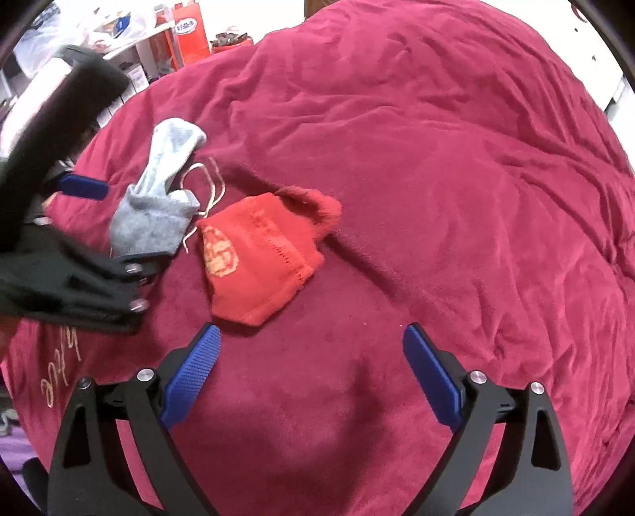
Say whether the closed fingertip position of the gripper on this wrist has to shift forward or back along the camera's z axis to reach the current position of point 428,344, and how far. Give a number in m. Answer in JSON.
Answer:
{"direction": "back", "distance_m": 0.039}

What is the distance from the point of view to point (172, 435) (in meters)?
0.107

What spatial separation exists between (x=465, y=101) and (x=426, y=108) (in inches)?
2.90

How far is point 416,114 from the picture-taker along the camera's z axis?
243 mm

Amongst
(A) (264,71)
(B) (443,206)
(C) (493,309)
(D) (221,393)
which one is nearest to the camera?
(D) (221,393)

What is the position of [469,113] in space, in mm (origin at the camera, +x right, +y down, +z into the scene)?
(223, -210, 247)

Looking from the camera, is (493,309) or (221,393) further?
(493,309)

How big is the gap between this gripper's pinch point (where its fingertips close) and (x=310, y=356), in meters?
0.023

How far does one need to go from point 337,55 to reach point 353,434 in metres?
0.407

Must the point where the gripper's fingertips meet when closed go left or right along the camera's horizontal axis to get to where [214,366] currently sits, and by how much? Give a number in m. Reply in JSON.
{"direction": "left", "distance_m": 0.062}

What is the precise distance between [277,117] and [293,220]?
0.482ft

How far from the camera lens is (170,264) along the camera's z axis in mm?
156

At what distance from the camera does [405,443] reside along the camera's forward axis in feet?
0.371

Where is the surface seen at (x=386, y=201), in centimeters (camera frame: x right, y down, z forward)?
(5.6, -4.5, 17.7)

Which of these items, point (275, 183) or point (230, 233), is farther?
point (275, 183)

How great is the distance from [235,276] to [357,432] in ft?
0.383

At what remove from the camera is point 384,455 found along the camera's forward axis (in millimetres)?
110

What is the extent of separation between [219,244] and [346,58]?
1.004 feet

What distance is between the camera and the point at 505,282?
0.156m

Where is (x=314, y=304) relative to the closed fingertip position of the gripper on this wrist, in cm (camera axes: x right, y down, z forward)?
(0.0, -0.9, 2.2)

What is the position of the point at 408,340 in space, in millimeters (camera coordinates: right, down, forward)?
(45, 38, 104)

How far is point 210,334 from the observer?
0.102 meters

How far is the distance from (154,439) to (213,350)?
0.213 ft

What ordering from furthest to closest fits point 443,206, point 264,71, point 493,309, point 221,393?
point 264,71, point 443,206, point 493,309, point 221,393

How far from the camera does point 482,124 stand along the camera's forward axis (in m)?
0.247

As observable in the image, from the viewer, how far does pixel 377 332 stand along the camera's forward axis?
0.145 m

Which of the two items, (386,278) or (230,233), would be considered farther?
(386,278)
